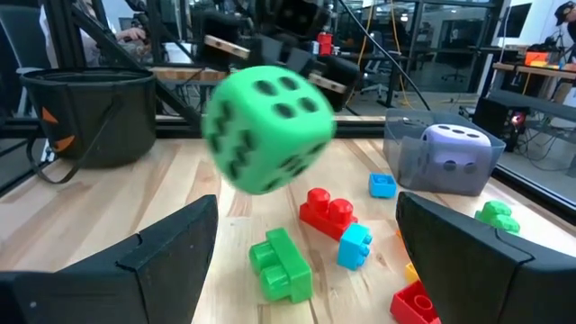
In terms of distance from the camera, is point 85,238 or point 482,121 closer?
point 85,238

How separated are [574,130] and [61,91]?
3931 millimetres

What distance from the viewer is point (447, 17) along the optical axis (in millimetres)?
4616

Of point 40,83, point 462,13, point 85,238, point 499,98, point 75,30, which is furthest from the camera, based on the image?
point 462,13

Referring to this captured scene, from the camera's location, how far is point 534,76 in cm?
295.8

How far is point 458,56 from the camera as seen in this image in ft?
15.92

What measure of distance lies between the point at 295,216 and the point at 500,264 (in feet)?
1.02

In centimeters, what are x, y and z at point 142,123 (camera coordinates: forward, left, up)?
(45.9, 22.6, 5.6)

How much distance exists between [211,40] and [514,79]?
12.274 feet

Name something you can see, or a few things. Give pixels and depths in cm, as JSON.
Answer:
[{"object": "blue brick", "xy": [355, 245], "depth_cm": 27.5}, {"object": "red brick", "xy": [323, 211], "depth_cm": 34.2}, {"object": "green brick", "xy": [281, 264], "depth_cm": 25.2}]

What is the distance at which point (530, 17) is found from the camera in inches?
122.47

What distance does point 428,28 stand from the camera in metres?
4.67

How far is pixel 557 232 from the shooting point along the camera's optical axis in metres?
0.36

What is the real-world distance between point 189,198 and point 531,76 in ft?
12.46

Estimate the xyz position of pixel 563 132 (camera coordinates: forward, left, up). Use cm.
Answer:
(281.3, -270.0, 25.4)

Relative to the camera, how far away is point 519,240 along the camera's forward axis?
0.223ft

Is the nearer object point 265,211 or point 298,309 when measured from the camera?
point 298,309

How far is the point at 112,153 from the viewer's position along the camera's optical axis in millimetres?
440
